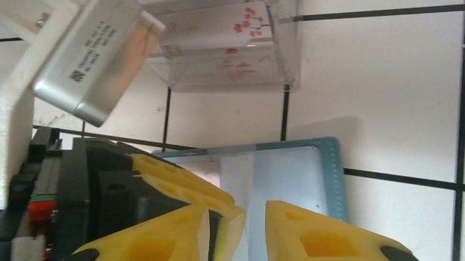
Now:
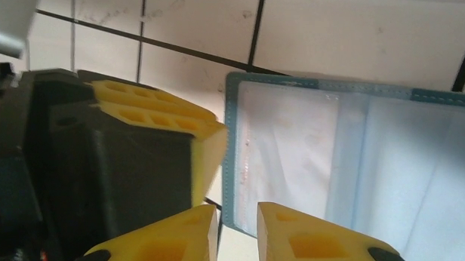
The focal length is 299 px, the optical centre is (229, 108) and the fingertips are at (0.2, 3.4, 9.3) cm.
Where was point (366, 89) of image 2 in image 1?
[235, 149]
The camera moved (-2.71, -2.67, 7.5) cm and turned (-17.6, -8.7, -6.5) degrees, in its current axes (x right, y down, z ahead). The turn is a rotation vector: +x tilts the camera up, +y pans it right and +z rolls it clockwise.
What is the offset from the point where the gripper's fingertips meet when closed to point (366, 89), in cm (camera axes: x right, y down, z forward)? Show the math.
In image 1: (235, 149)
Lens distortion: small
Without the rotation = (235, 149) rotated by (17.6, 8.7, 6.5) degrees = (282, 59)
Parallax in x = 282 - 366 = -84 px
Pixels from centre = 282 - 229 = 53 px
Depth = (focal length · move right - pixels from centre · move ahead) / parallax = (299 · (-2.71) - 53 · 7.5) / (-84) = (-810.29 - 397.5) / (-84) = -1207.79 / (-84) = 14.4 cm
Right of the camera = (x - centre x) · depth / focal length = (366 - 229) · 14.4 / 299 = 6.6 cm
Down from the camera = (y - centre y) · depth / focal length = (89 - 108) · 14.4 / 299 = -0.9 cm
From the fingertips = (right, down, depth) - fingertips = (6.6, -0.9, 14.4) - (0.2, 3.4, 9.3) = (6.4, -4.3, 5.1) cm
If I closed now, would that point be between the fingertips? no
